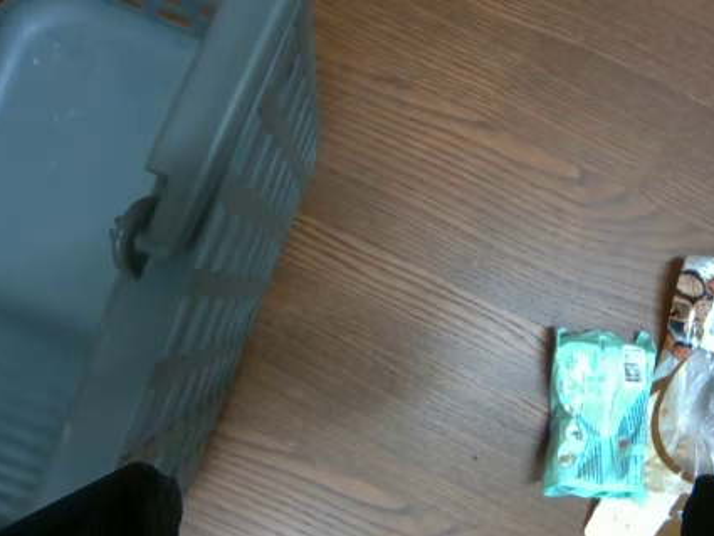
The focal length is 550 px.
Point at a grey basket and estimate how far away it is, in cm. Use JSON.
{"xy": [78, 106], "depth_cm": 38.1}
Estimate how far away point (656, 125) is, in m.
0.419
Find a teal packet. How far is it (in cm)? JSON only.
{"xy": [600, 377], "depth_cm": 38.9}
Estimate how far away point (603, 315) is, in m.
0.414
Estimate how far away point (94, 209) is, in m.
0.379
